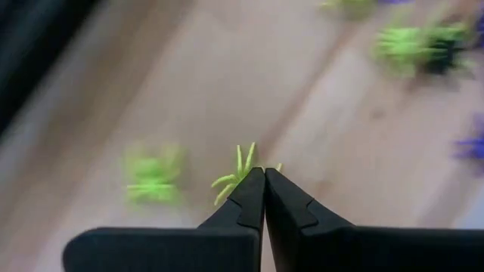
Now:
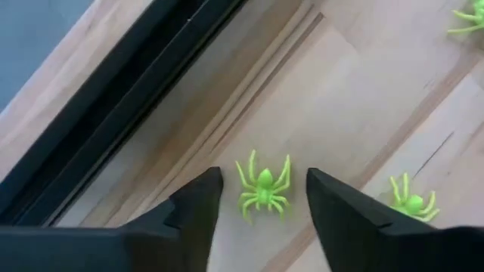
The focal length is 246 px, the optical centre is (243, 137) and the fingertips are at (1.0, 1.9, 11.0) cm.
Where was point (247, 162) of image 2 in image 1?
[133, 154]
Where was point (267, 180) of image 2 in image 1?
[154, 169]
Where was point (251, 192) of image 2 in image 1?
[138, 183]
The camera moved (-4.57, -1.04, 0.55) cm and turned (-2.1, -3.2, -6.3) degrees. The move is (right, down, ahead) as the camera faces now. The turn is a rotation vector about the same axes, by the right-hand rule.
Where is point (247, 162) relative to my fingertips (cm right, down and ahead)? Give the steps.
In image 1: (133, 154)
Lens distortion: small
With the camera's turn undone = (133, 154) rotated by (2.1, 3.2, 6.3) degrees = (149, 134)
Disparity in x = 149 - 247 = -98 px
Pixels from centre = 149 - 243 = -94 px
Depth = (focal length · move right - pixels from centre · move ahead) / disparity = (246 · (-4.57) - (-94) · 0.55) / (-98) = (-1124.22 - (-51.7)) / (-98) = -1072.52 / (-98) = 10.9 cm
Right of the camera = (x - centre x) · depth / focal length = (247 - 243) · 10.9 / 246 = 0.2 cm
Down from the camera = (y - centre y) · depth / focal length = (162 - 137) · 10.9 / 246 = 1.1 cm
From the fingertips = (right, down, depth) - fingertips = (0.2, 1.1, 10.9) - (1.0, 1.9, 11.0) = (-0.8, -0.8, -0.1) cm
If I closed now, would that point be between the fingertips? yes
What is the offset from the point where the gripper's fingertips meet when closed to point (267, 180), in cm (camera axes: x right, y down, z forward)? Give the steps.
In image 1: (154, 169)
Lens distortion: small
With the camera's turn undone = (154, 169) rotated by (2.1, 3.2, 6.3) degrees = (167, 150)
Disparity in x = 167 - 267 = -100 px
Pixels from centre = 167 - 243 = -76 px
Depth = (focal length · move right - pixels from centre · move ahead) / disparity = (246 · (-4.57) - (-76) · 0.55) / (-100) = (-1124.22 - (-41.8)) / (-100) = -1082.42 / (-100) = 10.8 cm
Right of the camera = (x - centre x) · depth / focal length = (267 - 243) · 10.8 / 246 = 1.1 cm
Down from the camera = (y - centre y) · depth / focal length = (180 - 137) · 10.8 / 246 = 1.9 cm
From the fingertips = (right, down, depth) - fingertips = (1.1, 1.9, 10.8) - (1.0, 1.9, 11.0) = (0.1, 0.0, -0.2) cm
If I closed now, would that point be between the fingertips? yes
